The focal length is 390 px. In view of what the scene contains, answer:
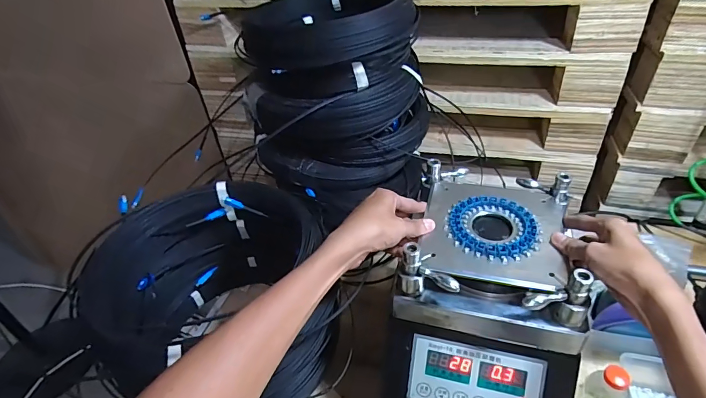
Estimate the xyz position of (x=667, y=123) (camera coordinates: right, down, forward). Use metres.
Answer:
(0.685, -0.164, 0.820)

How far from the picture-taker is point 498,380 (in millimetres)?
457

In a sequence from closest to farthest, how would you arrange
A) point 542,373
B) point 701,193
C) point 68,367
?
point 542,373, point 701,193, point 68,367

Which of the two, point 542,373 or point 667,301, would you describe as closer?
point 667,301

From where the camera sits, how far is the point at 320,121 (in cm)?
66.4

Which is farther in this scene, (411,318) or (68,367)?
(68,367)

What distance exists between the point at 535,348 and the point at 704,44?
0.729m

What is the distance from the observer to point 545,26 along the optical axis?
925 mm

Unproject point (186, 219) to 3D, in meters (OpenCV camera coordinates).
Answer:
(-0.260, 0.033, 0.630)

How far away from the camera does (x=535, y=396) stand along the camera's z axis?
1.456 feet

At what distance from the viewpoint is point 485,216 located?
0.505 meters

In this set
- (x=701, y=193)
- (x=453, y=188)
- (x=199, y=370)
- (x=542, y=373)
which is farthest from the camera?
(x=701, y=193)

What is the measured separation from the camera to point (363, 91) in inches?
26.34

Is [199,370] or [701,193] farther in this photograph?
[701,193]

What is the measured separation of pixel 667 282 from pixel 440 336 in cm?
23.6

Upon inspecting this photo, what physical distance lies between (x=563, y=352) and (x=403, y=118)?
0.528 m

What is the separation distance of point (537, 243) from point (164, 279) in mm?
550

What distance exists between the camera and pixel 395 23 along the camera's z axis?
64.9cm

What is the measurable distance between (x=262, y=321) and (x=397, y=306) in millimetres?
187

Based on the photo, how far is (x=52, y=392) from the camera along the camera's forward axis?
5.071 feet

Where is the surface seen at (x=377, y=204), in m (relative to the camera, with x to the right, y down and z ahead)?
(0.029, 0.006, 0.452)

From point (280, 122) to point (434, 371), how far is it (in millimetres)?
441

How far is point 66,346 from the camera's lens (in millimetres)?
1631
